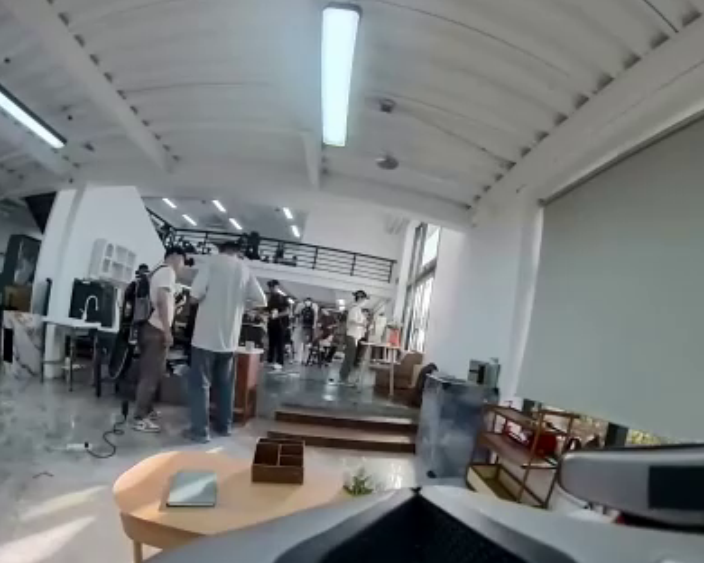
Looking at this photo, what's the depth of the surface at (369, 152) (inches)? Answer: 105.8
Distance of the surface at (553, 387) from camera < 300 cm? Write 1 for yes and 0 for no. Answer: 1
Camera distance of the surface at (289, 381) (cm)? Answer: 370.7
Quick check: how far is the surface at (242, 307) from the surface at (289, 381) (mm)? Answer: 1793
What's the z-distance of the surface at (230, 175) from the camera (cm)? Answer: 314.8
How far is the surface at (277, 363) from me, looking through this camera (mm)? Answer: 4576
